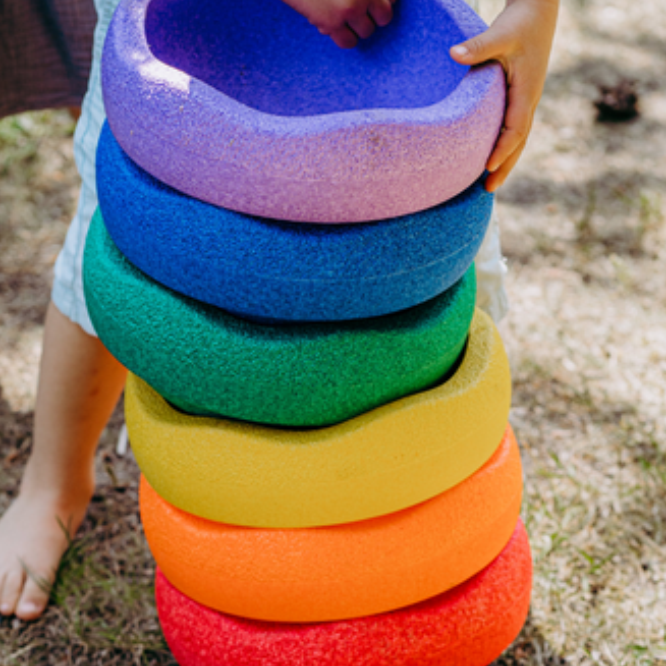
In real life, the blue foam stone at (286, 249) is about 247 millimetres long.
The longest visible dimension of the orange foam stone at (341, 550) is 263 millimetres.
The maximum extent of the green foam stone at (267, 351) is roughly 254 millimetres.
